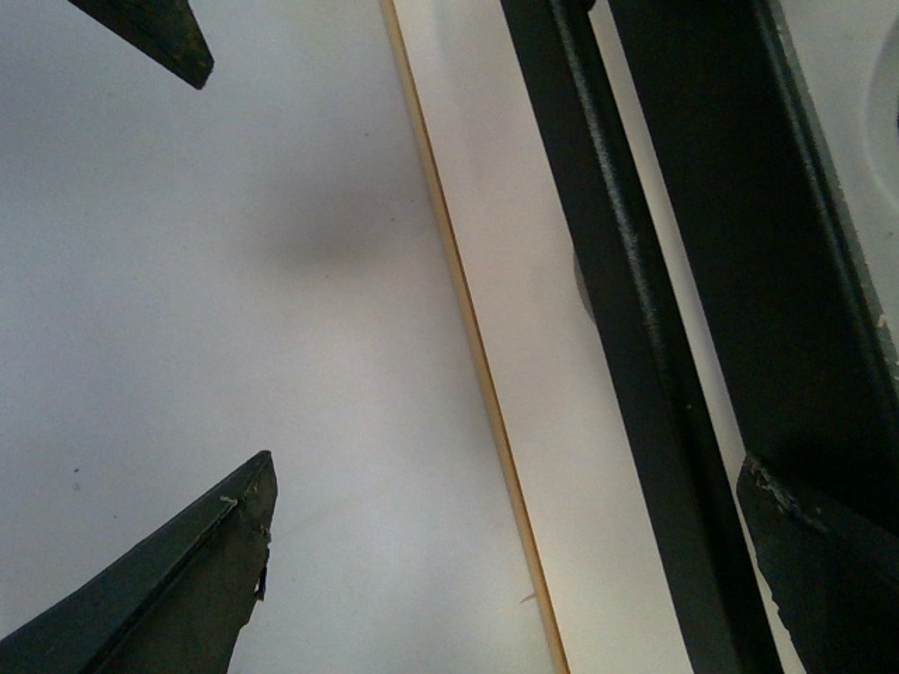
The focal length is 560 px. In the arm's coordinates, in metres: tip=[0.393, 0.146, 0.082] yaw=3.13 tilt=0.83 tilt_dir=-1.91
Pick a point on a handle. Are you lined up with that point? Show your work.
Handle: at (618, 353)
Where the gripper would land, going straight down: (355, 474)
Gap right in the image ≈ 0.011 m
Gap up in the image ≈ 0.017 m
Image right, in the arm's axes = (cos(yaw), sin(yaw)) = (cos(3.13), sin(3.13)) = (-1.000, 0.012)
Image up, in the arm's axes = (-sin(yaw), cos(yaw)) = (-0.012, -1.000)
Move = gap right × image right + gap up × image up = 0.011 × (-1.000, 0.012) + 0.017 × (-0.012, -1.000) = (-0.011, -0.017) m
New position = tip + move = (0.393, 0.146) + (-0.011, -0.017) = (0.382, 0.129) m
Length of the move = √((-0.011)² + (-0.017)²) = 0.02025 m
Lined up (within 0.02 m)? 0.02025 ≥ 0.02, so no
